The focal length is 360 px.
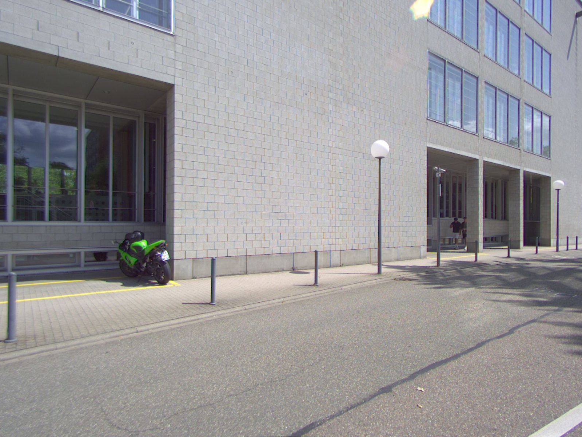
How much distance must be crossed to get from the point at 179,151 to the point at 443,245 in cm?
1728

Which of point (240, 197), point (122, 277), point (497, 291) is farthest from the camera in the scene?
point (240, 197)

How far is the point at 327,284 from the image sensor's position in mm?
8661

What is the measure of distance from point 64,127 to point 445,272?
48.3 ft

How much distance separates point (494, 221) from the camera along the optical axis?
26.2m

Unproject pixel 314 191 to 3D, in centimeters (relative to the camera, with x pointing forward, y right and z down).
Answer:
(1181, 77, -87)

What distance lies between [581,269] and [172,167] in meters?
12.6

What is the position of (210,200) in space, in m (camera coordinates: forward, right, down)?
(9.50, -2.15, -0.46)

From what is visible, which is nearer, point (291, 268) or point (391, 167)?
point (291, 268)

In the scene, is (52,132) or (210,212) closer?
(210,212)

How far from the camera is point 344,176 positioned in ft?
41.7

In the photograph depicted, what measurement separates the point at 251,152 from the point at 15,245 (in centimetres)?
650

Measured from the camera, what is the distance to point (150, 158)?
38.9 ft

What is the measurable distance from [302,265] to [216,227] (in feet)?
10.7

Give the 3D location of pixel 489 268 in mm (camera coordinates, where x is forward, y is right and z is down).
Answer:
(11771, 6492, 1568)

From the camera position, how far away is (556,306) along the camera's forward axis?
6378 mm

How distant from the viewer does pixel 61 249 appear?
31.7 ft

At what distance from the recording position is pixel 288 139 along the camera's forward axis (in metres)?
11.2

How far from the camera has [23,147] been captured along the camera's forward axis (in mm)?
17486

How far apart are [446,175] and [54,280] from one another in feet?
68.9

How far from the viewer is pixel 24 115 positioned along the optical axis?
39.9ft

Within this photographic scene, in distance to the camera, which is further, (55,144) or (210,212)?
(55,144)

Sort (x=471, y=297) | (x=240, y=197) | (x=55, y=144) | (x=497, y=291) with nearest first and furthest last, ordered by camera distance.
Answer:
(x=471, y=297) < (x=497, y=291) < (x=240, y=197) < (x=55, y=144)
